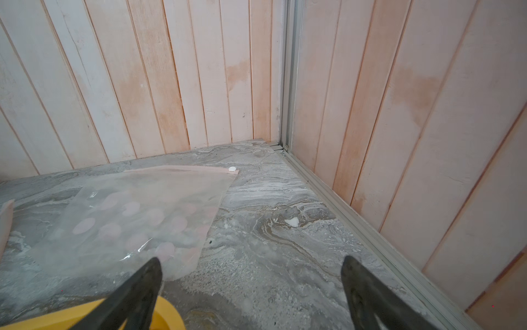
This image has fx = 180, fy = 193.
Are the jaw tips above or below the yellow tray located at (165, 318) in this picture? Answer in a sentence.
In the picture, the jaw tips are above the yellow tray located at (165, 318).
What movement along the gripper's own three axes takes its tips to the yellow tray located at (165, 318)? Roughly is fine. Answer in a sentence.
You'd move 59 mm to the left, 55 mm down and 4 mm forward.
